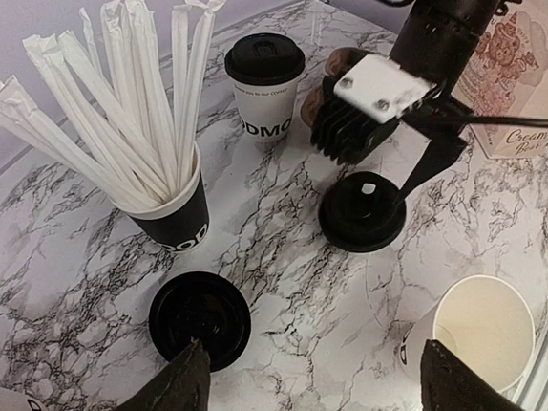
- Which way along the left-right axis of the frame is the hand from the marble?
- right
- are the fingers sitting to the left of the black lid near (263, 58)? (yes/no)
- no
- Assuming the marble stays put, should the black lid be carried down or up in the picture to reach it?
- down
